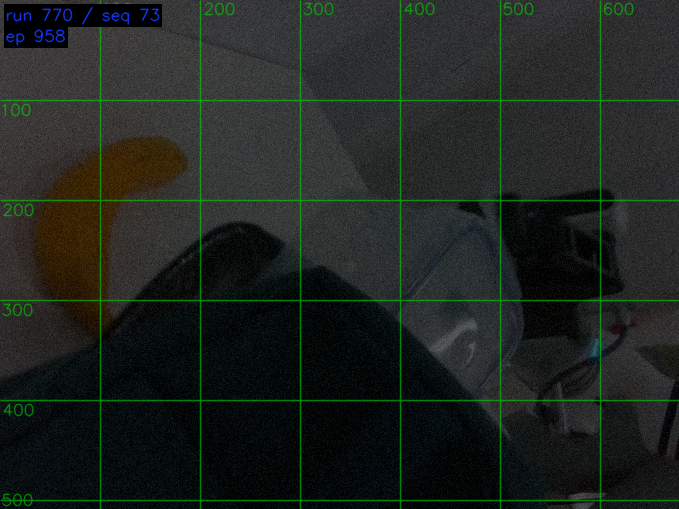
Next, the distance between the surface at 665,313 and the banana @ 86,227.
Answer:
Around 148.0 centimeters.
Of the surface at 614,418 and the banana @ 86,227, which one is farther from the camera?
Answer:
The surface at 614,418 is the more distant one.
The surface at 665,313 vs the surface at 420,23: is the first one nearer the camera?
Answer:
No.
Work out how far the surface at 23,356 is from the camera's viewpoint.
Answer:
Approximately 32.2 centimeters.
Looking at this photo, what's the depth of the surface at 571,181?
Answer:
About 150.6 centimeters.
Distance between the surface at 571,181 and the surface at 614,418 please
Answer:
Straight line: 76.9 centimeters.
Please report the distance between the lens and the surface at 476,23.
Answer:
The depth is 104.2 centimeters.
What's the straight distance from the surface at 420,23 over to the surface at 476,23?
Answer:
Approximately 17.6 centimeters.
